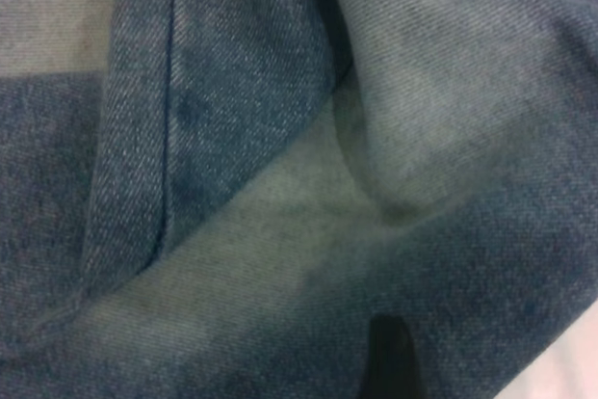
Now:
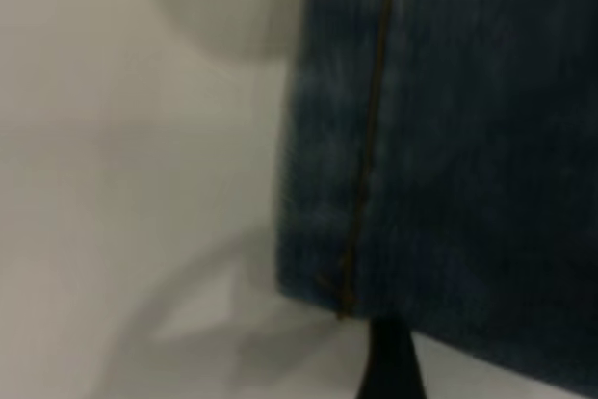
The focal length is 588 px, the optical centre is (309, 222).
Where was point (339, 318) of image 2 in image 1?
out of view
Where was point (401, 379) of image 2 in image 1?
on the gripper
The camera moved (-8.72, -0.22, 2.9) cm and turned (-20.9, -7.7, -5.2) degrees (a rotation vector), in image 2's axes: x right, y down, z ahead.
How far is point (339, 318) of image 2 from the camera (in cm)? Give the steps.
Same point in image 1: out of view, so can't triangulate
Depth ≈ 14.3 cm
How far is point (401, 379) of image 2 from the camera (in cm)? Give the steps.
Same point in image 1: it moves with the camera, so can't triangulate
Depth ≈ 9.9 cm
